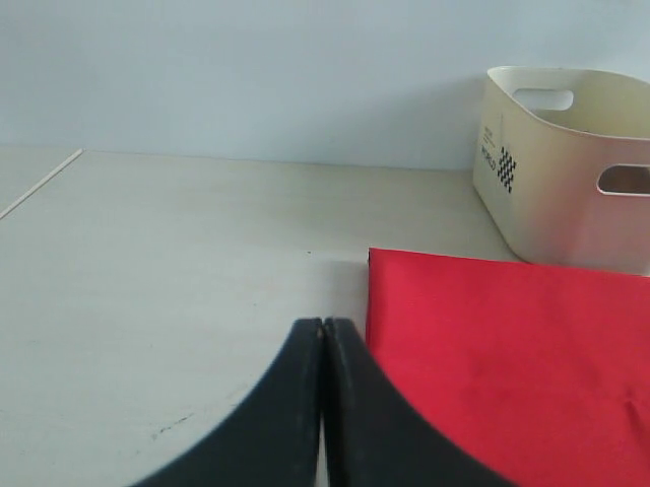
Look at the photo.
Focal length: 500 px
Tell me if the surface at <500, 137> is nearer to the camera than 10 inches. Format: JSON
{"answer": false}
From the camera's point of view, which is nearer: the surface at <172, 358> or the surface at <103, 184>? Format: JSON
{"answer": "surface at <172, 358>"}
By how much does the camera's distance to the surface at <507, 345> exceed its distance to the surface at <16, 428> in inches? Format: JSON
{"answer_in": 2.4}
